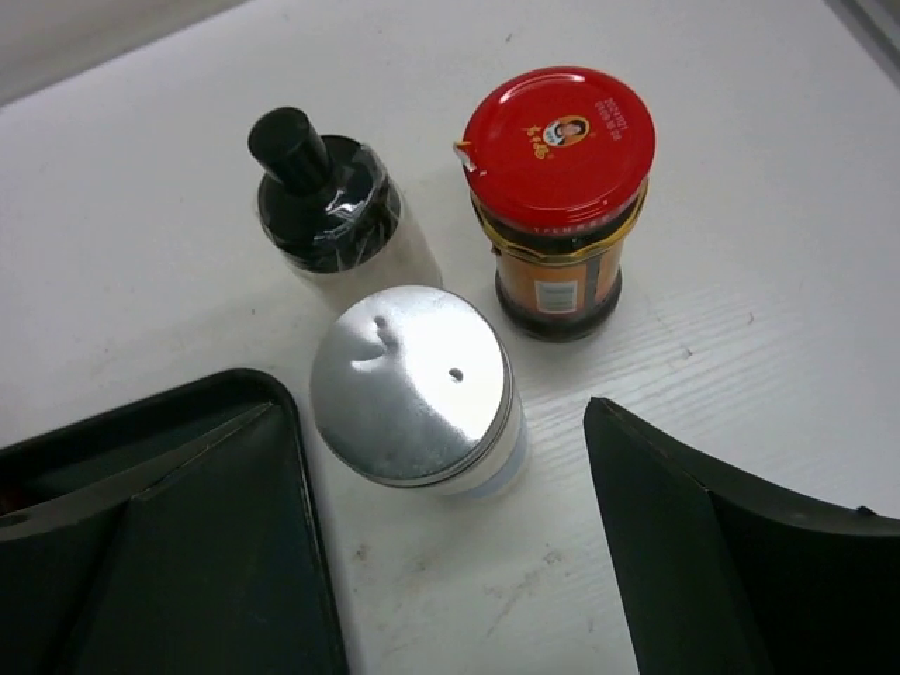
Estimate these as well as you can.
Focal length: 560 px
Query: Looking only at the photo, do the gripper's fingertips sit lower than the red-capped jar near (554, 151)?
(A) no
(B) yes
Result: B
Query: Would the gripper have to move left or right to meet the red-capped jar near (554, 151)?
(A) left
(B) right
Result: B
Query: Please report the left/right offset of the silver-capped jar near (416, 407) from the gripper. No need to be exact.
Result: Left by 5 millimetres.
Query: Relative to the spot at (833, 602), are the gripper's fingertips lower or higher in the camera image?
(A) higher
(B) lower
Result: A
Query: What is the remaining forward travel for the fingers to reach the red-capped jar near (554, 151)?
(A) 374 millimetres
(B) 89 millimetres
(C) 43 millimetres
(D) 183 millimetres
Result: B
